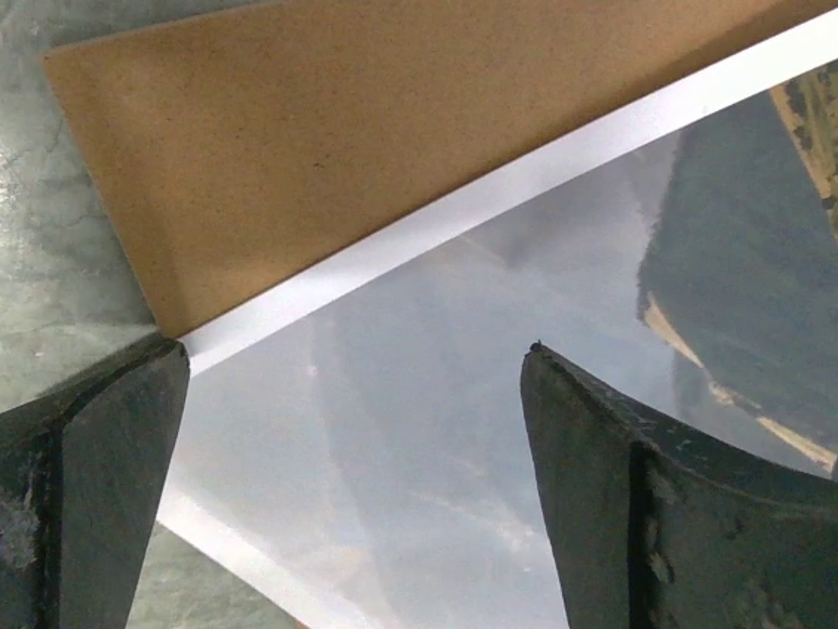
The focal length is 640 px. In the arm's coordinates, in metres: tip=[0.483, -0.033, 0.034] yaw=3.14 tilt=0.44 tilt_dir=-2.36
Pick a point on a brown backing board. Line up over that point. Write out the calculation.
Brown backing board: at (279, 120)
Where the gripper would land: (332, 310)
Offset right in the picture ≈ -0.010 m
Offset up in the picture ≈ 0.051 m
Picture right, in the arm's axes = (cos(yaw), sin(yaw)) = (cos(3.14), sin(3.14)) = (-1.000, 0.002)
Picture up, in the arm's axes = (-sin(yaw), cos(yaw)) = (-0.002, -1.000)
Move = offset right × picture right + offset up × picture up = -0.010 × (-1.000, 0.002) + 0.051 × (-0.002, -1.000) = (0.010, -0.051) m
Goal = tip + move = (0.483, -0.033) + (0.010, -0.051) = (0.493, -0.084) m
Distance to move = √(0.010² + (-0.051)²) = 0.052 m
Lined up before moving (within 0.02 m)? 0.052 ≥ 0.02, so no
